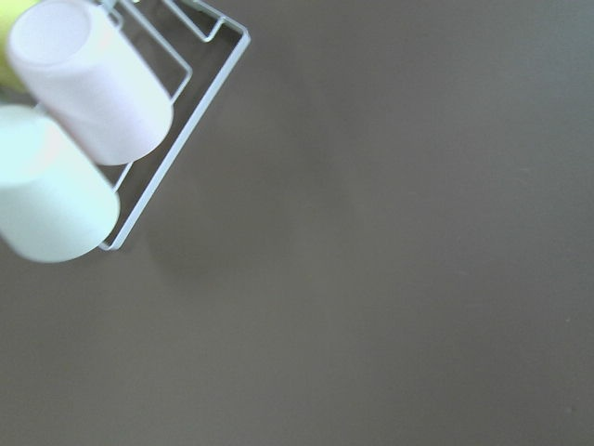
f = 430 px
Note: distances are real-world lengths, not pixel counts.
The distance separating pixel (534, 360) and pixel (66, 36) is roughly 39.1 cm.
From where the picture was taken, pixel (316, 195) is about 36.6 cm away.
Of pixel (66, 36) and pixel (534, 360), the camera is closer to pixel (66, 36).
A straight line from pixel (272, 368) to pixel (509, 329) would be 19.6 cm long.
Pixel (509, 329) is at a depth of 34.8 cm.
In the real scene, pixel (316, 195) and pixel (576, 369) are separated by 25.0 cm, point to point.
Looking through the camera, pixel (239, 219) is about 37.0 cm away.
